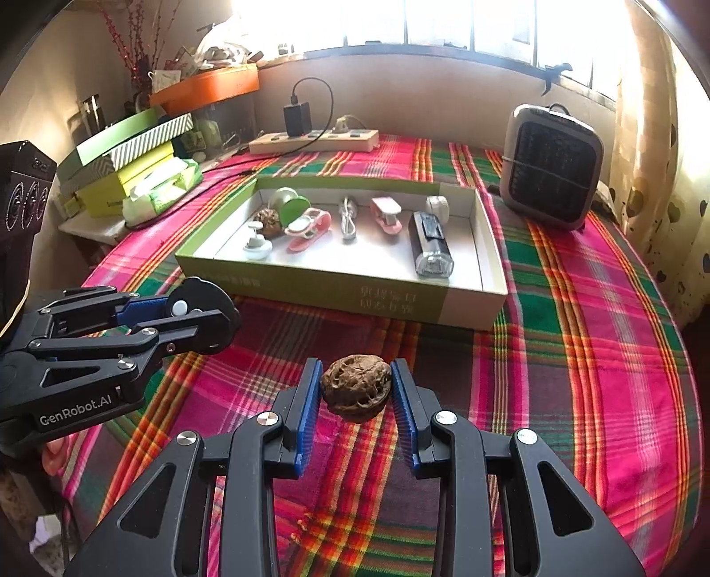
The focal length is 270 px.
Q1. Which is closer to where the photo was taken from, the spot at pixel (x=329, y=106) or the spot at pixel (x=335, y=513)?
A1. The spot at pixel (x=335, y=513)

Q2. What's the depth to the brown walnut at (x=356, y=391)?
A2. 0.099 metres

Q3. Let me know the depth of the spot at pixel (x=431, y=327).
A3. 0.173 metres

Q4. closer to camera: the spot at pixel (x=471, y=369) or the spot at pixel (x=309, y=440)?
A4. The spot at pixel (x=309, y=440)

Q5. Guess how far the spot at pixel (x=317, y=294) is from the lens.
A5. 0.178 metres

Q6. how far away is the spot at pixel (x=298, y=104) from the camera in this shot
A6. 0.410 metres

